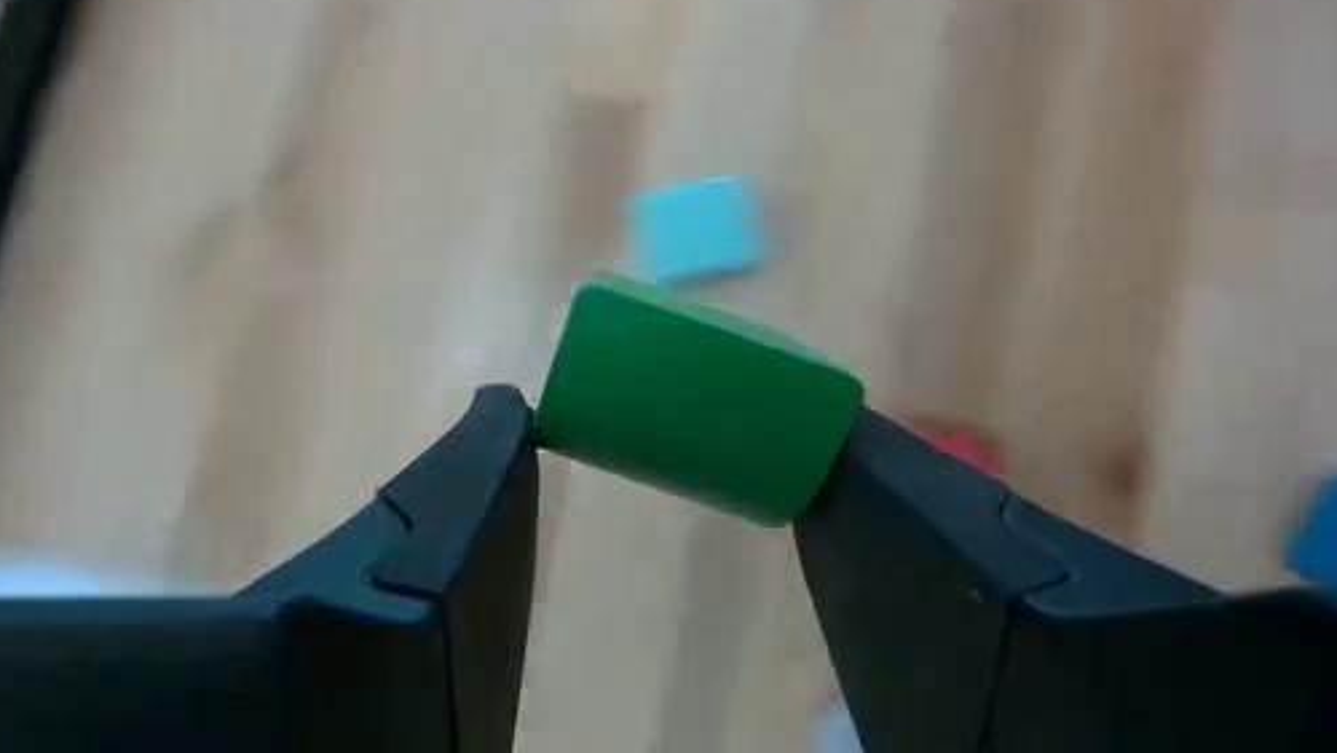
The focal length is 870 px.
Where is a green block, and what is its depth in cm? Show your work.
Pixel: (692, 397)
Edges: (556, 352), (839, 450)
Size in pixels = √((839 - 556)² + (450 - 352)²) = 299 px
Real size ≈ 3.0 cm
Depth = focal length × real size / size in pixels = 870 × 3.0 / 299 = 8.7 cm
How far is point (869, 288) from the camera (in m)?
0.283
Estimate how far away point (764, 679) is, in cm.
26.9
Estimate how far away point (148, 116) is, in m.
0.324
